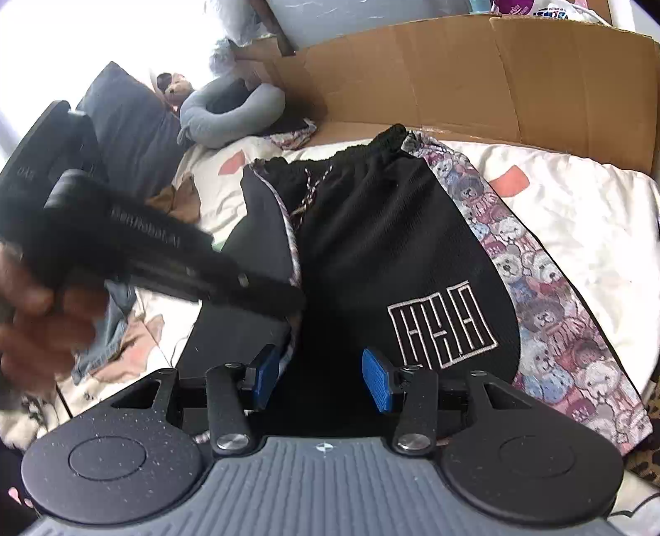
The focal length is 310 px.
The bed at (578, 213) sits 26.3 cm from the camera.
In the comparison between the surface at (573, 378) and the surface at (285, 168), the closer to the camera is the surface at (573, 378).
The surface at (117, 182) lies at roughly 67.1 cm from the camera.
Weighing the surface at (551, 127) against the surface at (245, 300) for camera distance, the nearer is the surface at (245, 300).
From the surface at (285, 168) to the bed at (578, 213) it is 47.6 cm.
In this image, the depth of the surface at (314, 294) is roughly 34.6 cm.
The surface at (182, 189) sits 70.5 cm from the camera.
